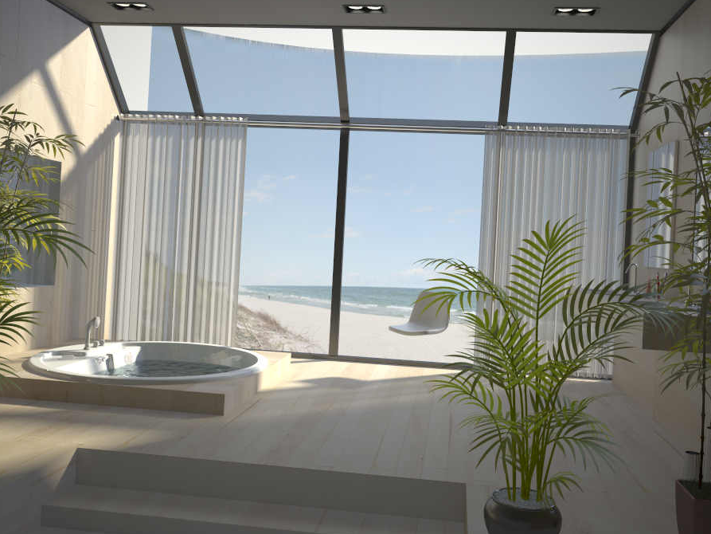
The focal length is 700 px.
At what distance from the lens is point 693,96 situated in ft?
7.02

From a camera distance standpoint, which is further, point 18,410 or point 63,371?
point 63,371

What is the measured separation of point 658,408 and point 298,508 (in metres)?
2.50

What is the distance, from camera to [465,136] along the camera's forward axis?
16.2 meters

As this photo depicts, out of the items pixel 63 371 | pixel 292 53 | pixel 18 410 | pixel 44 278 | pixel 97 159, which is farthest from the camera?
pixel 292 53

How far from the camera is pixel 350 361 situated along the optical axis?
20.5 ft

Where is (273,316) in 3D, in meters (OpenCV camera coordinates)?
(-1.88, 1.14, 16.31)

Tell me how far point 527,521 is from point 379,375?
338cm

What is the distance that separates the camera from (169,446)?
3.50m

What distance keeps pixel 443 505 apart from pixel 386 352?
528 inches

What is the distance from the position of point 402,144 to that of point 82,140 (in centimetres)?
1120

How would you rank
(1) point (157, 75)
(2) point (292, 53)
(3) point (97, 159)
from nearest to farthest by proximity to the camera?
(3) point (97, 159), (1) point (157, 75), (2) point (292, 53)

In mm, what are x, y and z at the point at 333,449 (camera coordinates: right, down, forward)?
(-111, 914, 3572)

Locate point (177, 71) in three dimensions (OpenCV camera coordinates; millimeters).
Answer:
(-3849, -4240, 15225)

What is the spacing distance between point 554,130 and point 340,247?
209 centimetres

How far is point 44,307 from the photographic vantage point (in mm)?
5473

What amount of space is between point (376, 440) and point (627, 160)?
3413 millimetres

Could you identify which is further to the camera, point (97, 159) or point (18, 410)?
point (97, 159)

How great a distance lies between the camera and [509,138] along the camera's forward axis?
591 centimetres

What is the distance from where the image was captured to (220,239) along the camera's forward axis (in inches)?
247

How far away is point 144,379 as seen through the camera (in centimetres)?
430

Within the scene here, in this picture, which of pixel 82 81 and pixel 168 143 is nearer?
pixel 82 81

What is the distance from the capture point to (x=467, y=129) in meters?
5.93
